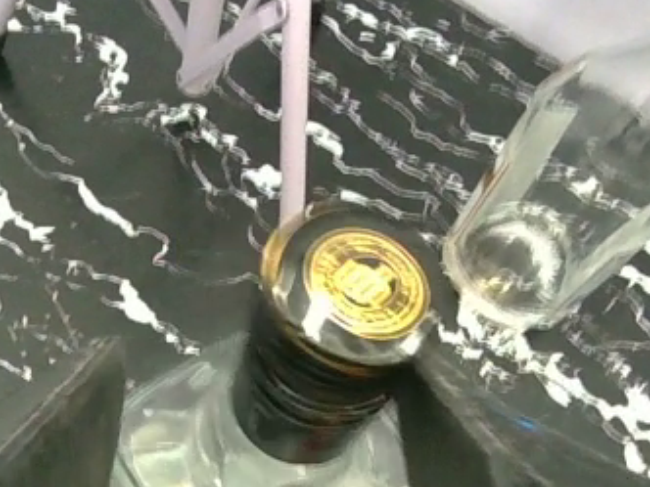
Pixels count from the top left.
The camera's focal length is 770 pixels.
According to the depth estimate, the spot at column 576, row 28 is 24 inches from the camera.
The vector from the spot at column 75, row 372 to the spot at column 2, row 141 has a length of 15 inches.
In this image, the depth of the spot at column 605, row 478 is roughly 3 inches.
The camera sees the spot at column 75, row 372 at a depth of 5 inches.
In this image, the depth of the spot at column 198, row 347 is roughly 16 inches.
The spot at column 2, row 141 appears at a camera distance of 18 inches.
